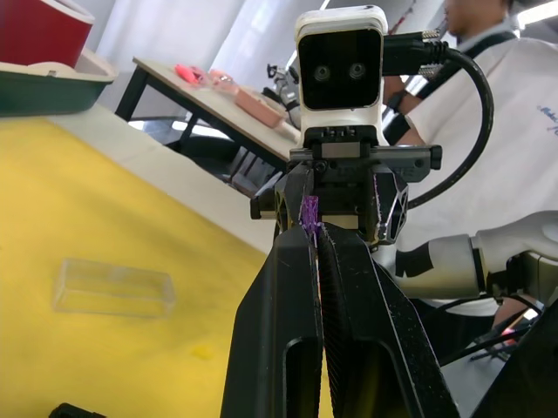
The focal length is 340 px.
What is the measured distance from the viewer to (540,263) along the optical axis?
0.936ft

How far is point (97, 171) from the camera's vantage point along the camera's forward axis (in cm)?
44.8

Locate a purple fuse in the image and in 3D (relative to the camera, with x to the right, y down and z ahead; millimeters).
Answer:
(309, 212), at (10, 2, 103)

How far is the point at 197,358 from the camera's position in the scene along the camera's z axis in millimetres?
283

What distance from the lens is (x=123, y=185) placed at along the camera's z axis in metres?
0.452

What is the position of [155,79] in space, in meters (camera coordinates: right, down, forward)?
(-0.392, -0.405, 1.096)

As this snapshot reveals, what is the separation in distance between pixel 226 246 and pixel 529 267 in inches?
13.38

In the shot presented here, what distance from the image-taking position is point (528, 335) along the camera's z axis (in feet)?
0.893

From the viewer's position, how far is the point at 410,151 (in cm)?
18.6

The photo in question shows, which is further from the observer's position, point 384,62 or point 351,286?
point 384,62

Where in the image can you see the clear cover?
(112, 286)

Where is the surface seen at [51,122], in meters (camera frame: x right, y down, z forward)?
(-0.325, -0.120, 0.488)

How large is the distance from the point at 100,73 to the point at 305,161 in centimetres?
51.5

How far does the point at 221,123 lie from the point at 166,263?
2.588 feet

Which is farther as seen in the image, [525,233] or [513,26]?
[513,26]

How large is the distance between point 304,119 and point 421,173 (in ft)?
0.234

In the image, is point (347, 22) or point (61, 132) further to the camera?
point (61, 132)

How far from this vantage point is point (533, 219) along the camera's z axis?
31.1cm

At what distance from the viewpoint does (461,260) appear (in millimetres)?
330
